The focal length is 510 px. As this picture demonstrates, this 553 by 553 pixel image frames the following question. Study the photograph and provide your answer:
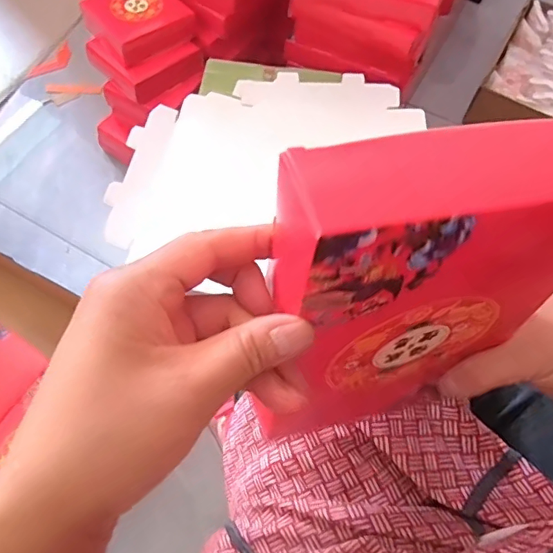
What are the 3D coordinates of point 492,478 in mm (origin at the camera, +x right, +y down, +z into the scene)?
(148, 138, 358)

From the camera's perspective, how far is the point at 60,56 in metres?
1.074

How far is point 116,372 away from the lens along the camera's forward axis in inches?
6.41

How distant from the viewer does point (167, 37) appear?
776mm

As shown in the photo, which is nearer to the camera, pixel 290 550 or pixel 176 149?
pixel 290 550

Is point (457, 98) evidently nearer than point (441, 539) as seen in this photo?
No

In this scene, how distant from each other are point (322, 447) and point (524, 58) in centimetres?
101.4

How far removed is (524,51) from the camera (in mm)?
1065

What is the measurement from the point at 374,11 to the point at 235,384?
72.2 cm

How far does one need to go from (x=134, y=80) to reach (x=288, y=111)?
0.793ft

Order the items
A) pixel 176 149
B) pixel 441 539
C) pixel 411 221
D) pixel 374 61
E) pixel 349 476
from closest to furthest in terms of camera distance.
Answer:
pixel 411 221
pixel 441 539
pixel 349 476
pixel 176 149
pixel 374 61

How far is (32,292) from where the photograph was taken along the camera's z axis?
831mm

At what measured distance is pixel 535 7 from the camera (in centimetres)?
106.7

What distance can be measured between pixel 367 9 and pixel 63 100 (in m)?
0.652

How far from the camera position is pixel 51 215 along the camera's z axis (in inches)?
35.96

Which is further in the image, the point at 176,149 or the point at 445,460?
the point at 176,149

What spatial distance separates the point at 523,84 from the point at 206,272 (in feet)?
3.414

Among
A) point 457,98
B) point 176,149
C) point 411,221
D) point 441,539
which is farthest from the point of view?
point 457,98

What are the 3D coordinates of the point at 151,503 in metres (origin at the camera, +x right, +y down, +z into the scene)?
(-0.166, 0.302, 0.688)

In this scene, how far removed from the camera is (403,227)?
162 millimetres

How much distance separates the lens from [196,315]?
0.215 metres

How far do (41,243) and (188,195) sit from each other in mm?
344

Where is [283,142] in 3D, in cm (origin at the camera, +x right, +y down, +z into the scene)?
(1.0, -19.6, 74.6)
